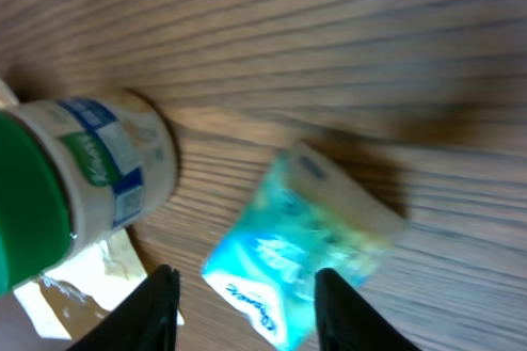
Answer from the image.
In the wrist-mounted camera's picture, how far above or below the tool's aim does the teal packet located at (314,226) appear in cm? up: 0.4 centimetres
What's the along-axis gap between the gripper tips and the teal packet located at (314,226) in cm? 2.2 centimetres
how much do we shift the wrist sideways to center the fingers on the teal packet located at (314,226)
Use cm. right: 1.9 centimetres
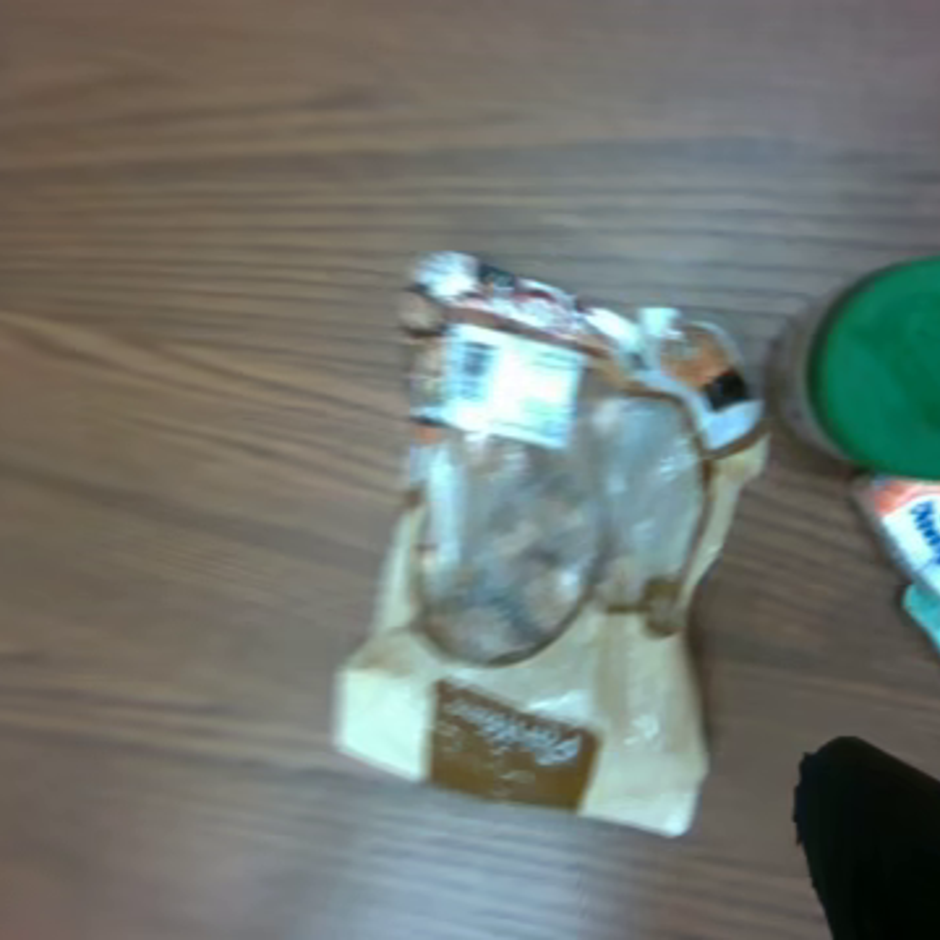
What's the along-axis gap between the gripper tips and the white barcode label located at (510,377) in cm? 23.0 centimetres
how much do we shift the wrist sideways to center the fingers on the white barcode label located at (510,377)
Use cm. right: 3.8 centimetres
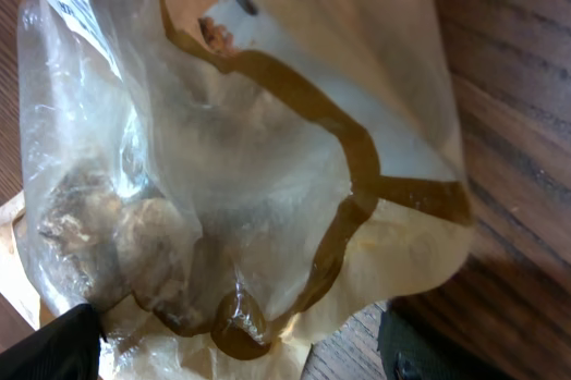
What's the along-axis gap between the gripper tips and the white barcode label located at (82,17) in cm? 3.8 centimetres
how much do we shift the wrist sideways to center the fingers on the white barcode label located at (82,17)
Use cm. left: 4.7 centimetres
